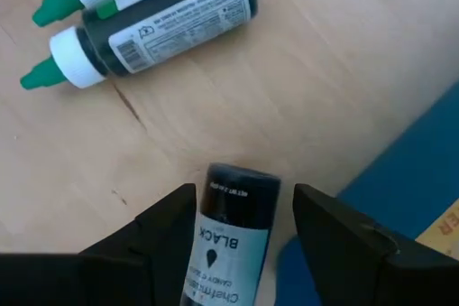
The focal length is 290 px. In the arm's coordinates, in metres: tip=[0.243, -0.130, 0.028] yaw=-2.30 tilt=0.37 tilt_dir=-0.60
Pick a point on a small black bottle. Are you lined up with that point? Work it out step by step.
Small black bottle: at (233, 238)
Spot straight below the gripper: (243, 195)
Error right in the image ≈ -0.005 m
Error up in the image ≈ -0.017 m
Image right, in the arm's axes = (cos(yaw), sin(yaw)) = (cos(-2.30), sin(-2.30)) = (-0.666, -0.746)
Image up, in the arm's axes = (-sin(yaw), cos(yaw)) = (0.746, -0.666)
Move = error right × image right + error up × image up = -0.005 × (-0.666, -0.746) + (-0.017) × (0.746, -0.666) = (-0.009, 0.015) m
New position = tip + move = (0.243, -0.130) + (-0.009, 0.015) = (0.234, -0.115) m
Distance to move = √((-0.009)² + 0.015²) = 0.017 m
Lined up (within 0.02 m)? 0.017 < 0.02, so yes
